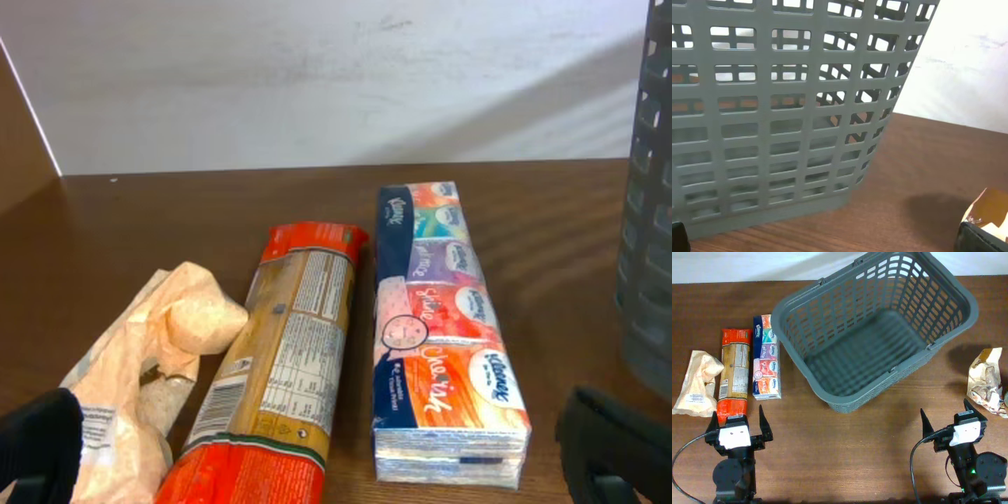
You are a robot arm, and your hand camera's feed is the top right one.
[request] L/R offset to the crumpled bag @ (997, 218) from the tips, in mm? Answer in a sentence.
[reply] To line the gripper up with the crumpled bag @ (997, 218), it needs to move 206 mm right.
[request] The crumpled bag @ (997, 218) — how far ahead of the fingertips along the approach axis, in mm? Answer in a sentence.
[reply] Moving straight along its axis, the tool tip reaches the level of the crumpled bag @ (997, 218) after 169 mm.
